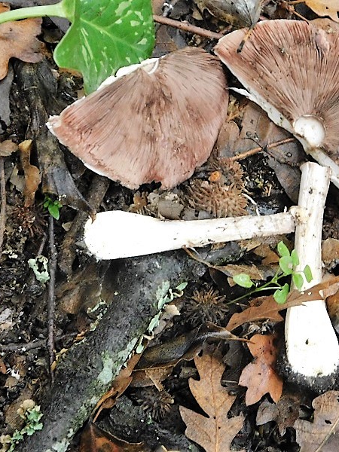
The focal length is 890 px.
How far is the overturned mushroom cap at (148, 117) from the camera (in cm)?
55.5
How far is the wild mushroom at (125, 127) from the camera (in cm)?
55.5
